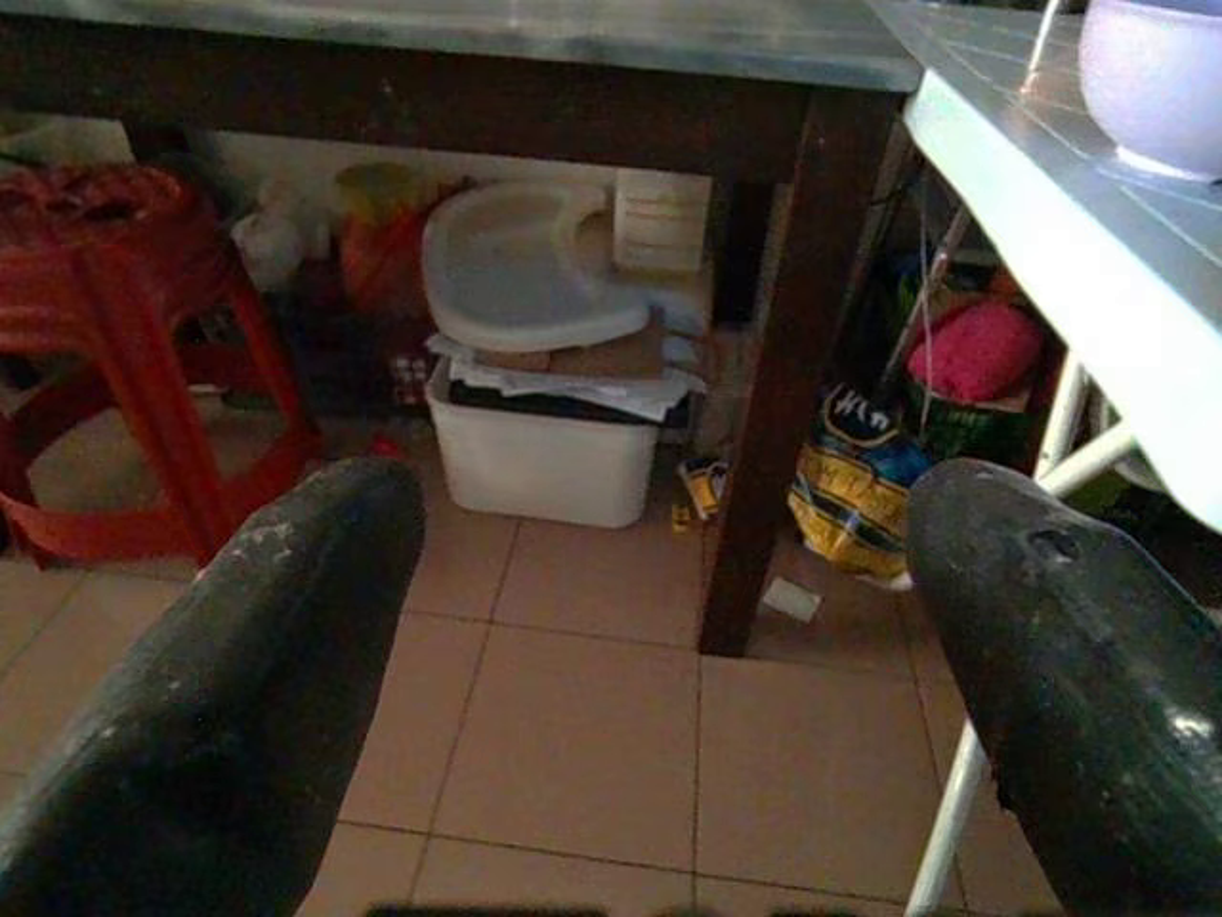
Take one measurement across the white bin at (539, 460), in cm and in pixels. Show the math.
Real size ≈ 29.3 cm
Edges: (436, 428), (646, 494)
Size in the image = sqrt((646 - 436)^2 + (494 - 428)^2) = 220 px
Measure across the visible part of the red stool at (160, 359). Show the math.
Real size ≈ 44.6 cm
Edges: (160, 172), (160, 554)
Size in the image = 554 - 172 = 382 px
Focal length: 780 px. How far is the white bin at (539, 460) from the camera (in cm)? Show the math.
Depth = focal length * real size / size in the image = 780 * 29.3 / 220 = 103.9 cm
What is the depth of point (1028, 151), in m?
0.370
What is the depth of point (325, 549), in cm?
7.2
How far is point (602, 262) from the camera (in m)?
1.115
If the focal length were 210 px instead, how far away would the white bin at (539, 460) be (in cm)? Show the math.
Depth = focal length * real size / size in the image = 210 * 29.3 / 220 = 28.0 cm
